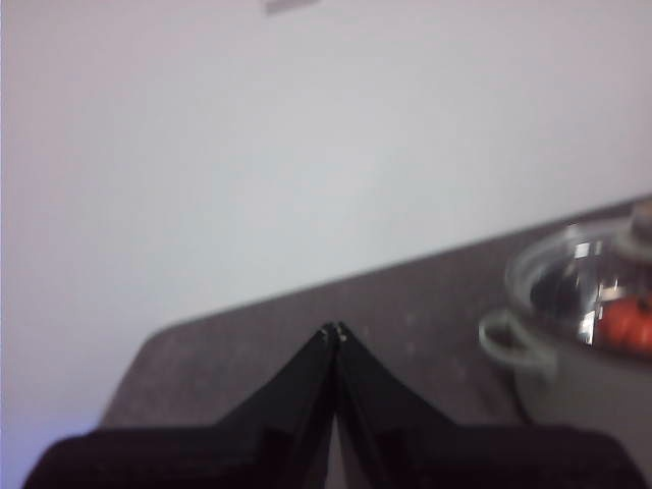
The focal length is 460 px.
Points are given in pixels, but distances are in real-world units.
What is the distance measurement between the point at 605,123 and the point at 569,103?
82 millimetres

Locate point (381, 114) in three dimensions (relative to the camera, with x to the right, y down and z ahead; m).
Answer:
(0.081, -0.221, 0.783)

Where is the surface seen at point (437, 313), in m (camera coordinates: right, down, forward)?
(0.153, 0.100, 0.678)

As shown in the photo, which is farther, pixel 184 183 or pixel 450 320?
pixel 184 183

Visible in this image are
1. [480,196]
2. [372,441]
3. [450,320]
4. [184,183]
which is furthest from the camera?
[480,196]

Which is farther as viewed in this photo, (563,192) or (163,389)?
(563,192)

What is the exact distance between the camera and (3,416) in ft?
2.99

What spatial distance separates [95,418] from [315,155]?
685 mm

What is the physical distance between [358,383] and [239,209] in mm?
744

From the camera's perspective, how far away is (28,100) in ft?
2.38

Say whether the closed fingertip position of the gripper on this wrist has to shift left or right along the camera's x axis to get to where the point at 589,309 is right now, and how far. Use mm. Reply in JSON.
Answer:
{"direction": "right", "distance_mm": 240}

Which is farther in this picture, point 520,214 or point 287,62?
point 520,214

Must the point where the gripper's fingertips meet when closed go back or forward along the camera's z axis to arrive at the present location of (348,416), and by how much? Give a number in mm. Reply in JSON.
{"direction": "back", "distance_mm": 35}

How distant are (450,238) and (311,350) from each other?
0.80m

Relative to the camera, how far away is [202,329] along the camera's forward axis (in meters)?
0.83

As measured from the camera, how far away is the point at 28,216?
2.570 ft

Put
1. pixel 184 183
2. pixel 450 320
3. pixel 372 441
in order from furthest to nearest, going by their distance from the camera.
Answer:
pixel 184 183
pixel 450 320
pixel 372 441

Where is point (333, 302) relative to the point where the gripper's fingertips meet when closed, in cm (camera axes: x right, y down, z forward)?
(0.0, 7.1, 66.1)

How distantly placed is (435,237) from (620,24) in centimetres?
46.5

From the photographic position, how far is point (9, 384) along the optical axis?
888 mm

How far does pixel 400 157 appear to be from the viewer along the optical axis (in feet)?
2.66

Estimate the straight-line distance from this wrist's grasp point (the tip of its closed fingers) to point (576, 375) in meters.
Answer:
0.28

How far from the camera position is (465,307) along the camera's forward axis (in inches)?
26.52

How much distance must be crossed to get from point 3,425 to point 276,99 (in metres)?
0.84

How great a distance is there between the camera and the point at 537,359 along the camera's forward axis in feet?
1.16

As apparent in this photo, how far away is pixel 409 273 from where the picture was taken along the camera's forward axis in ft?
2.69

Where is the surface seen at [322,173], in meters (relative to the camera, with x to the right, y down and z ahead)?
(-0.019, -0.125, 0.807)
